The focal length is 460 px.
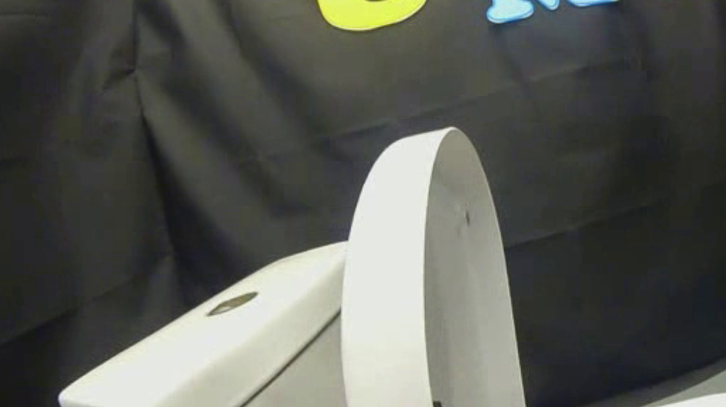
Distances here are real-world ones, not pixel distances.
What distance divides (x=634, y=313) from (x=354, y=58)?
34.68 inches

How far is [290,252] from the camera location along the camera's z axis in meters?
0.96

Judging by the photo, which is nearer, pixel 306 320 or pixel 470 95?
pixel 306 320

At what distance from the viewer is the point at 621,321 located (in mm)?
884

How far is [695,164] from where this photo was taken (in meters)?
0.82

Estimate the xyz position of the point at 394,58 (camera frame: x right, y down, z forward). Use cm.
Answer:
(5.2, -33.9, 90.5)

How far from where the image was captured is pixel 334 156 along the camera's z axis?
3.070 feet

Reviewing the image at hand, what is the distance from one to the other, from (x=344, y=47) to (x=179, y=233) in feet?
1.82

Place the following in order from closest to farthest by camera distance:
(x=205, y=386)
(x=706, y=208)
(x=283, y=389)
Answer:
(x=205, y=386) < (x=283, y=389) < (x=706, y=208)

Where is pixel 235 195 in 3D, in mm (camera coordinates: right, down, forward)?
(-268, -21, 945)

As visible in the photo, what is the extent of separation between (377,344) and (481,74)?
84.9cm

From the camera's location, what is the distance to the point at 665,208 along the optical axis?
2.771 feet

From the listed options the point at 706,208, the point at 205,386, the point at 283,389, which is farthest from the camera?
the point at 706,208

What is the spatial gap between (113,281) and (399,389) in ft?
2.61

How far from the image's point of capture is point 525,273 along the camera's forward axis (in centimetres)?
90.5

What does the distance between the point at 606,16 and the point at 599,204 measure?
0.48 m

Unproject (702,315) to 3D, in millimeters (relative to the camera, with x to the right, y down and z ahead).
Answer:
(794, 302, 853)

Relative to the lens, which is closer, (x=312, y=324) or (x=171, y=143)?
(x=312, y=324)

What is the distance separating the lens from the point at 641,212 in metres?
0.85

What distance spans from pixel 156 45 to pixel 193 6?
0.417 ft

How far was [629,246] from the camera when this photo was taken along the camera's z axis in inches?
34.08

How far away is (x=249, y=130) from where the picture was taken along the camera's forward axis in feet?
3.07
